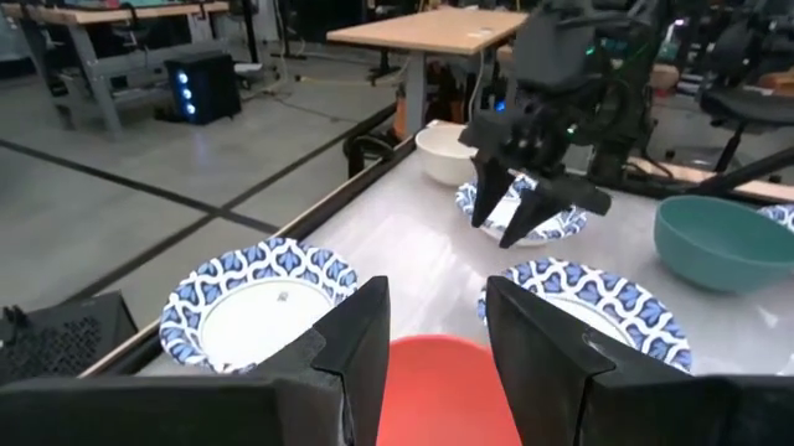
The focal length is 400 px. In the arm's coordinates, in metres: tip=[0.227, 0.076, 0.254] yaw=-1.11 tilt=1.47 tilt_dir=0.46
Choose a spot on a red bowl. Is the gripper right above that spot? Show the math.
Red bowl: at (434, 384)
Spot straight below the gripper: below the picture
Offset right in the picture: about 0.021 m
Offset up in the picture: about 0.129 m
Picture right, in the arm's axes = (cos(yaw), sin(yaw)) = (cos(-1.11), sin(-1.11)) = (0.445, -0.896)
Picture up, in the arm's axes = (-sin(yaw), cos(yaw)) = (0.896, 0.445)
Move = offset right * picture right + offset up * picture up = 0.021 * (0.445, -0.896) + 0.129 * (0.896, 0.445) = (0.125, 0.039) m
Goal = tip + move = (0.227, 0.076) + (0.125, 0.039) = (0.352, 0.115) m
Length of the move = sqrt(0.125^2 + 0.039^2) = 0.131 m
Lined up (within 0.02 m)? 0.131 >= 0.02, so no
